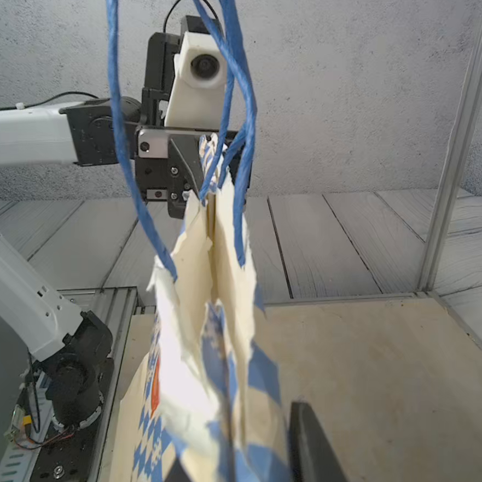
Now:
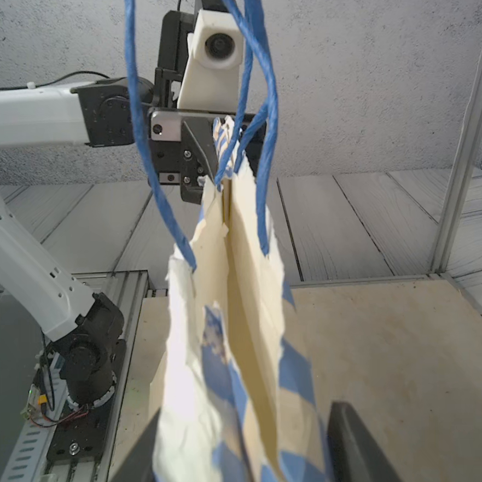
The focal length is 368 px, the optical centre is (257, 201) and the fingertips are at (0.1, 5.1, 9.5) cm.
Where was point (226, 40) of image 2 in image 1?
[211, 60]
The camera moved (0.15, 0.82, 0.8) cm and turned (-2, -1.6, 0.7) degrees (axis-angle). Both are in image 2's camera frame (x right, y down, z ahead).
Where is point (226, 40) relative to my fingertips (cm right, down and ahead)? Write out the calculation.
In image 1: (211, 60)
Lens distortion: small
With the camera's turn undone = (211, 60) rotated by (2, 1.6, -0.7) degrees = (219, 46)
Shift in x = 219 - 226 = -7 px, too small to triangulate
Estimated depth: about 26.0 cm
Right of the camera: about -2.2 cm
Down from the camera: about -10.6 cm
Offset = (right, down, depth) - fingertips = (-2.2, -10.6, 26.0) - (0.1, 5.1, 9.5) = (-2.3, -15.7, 16.5) cm
If I closed now, would that point be between the fingertips? no
